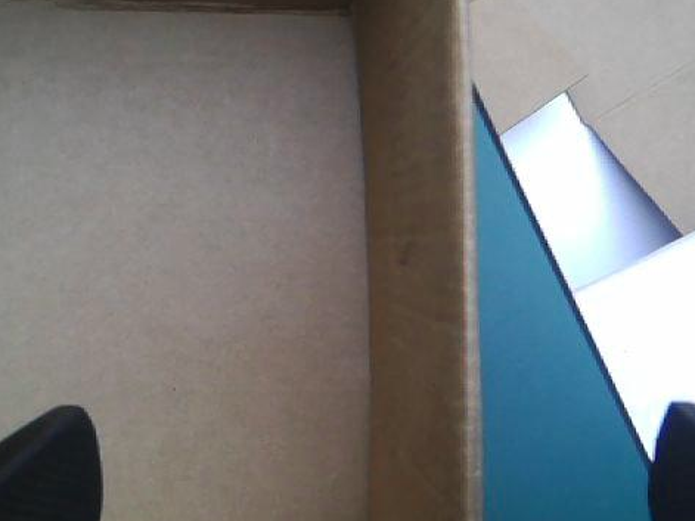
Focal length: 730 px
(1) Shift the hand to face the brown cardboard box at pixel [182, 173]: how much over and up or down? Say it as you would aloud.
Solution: Left by six centimetres, then up by two centimetres.
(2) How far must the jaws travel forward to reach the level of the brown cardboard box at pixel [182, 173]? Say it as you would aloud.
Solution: Thirteen centimetres.
